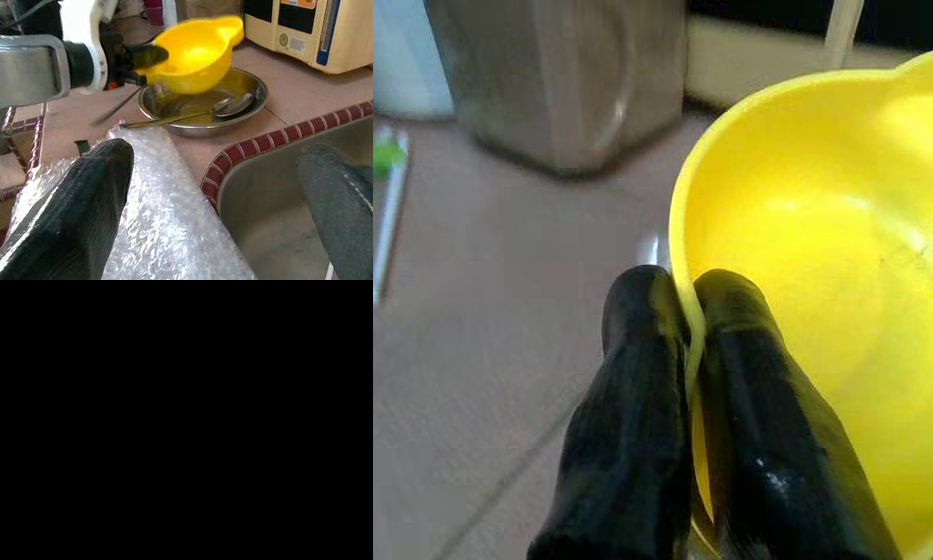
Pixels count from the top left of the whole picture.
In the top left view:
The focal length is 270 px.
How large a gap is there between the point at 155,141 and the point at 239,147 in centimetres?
9.5

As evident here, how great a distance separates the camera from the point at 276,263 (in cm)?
34.5

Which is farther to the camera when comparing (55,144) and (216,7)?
(216,7)

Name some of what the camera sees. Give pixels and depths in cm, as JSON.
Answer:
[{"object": "metal spoon", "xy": [228, 106], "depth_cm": 33.8}]

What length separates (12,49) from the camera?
20.3 cm

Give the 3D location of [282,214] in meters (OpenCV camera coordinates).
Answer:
(0.131, 0.102, 0.368)

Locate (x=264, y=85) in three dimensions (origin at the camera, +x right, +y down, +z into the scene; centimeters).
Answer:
(9.7, -6.9, 33.5)

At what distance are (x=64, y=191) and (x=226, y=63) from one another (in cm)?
27.9

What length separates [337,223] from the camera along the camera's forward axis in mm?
75

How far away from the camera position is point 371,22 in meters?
0.329

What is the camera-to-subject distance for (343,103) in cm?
34.0

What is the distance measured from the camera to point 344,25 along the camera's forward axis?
0.322m

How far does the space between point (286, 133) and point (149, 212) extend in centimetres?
19.2

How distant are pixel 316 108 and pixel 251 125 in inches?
3.66

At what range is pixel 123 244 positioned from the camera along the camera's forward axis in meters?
0.180

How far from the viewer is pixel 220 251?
6.29 inches

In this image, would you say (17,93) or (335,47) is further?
(335,47)
